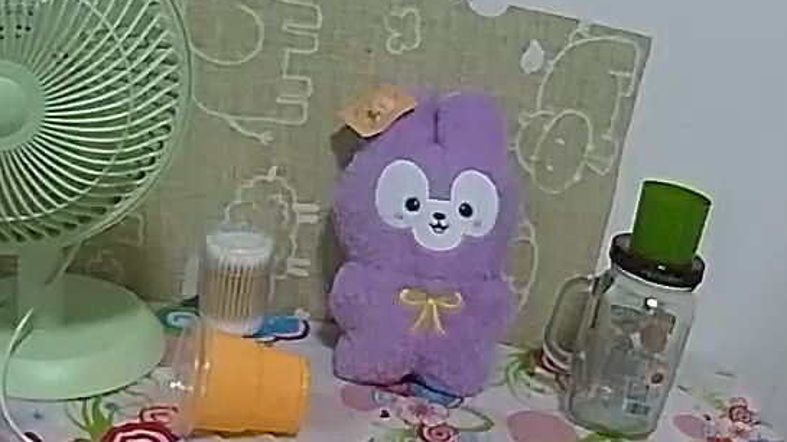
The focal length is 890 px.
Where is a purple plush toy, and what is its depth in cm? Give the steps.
Pixel: (422, 256)
Endpoints: (416, 385), (434, 98)
Span in pixels = √((434 − 416)² + (385 − 98)²) = 288 px
True span ≈ 21.6 cm
Depth = focal length × true span / span in pixels = 890 × 21.6 / 288 = 66.8 cm
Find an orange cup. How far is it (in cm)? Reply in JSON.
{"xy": [249, 386], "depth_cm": 54.9}
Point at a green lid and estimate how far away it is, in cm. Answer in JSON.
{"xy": [670, 224], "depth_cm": 57.7}
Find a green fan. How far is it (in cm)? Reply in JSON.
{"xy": [10, 133], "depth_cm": 45.8}
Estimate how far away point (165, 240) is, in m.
0.720
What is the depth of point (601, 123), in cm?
68.1
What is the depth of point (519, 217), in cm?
66.2
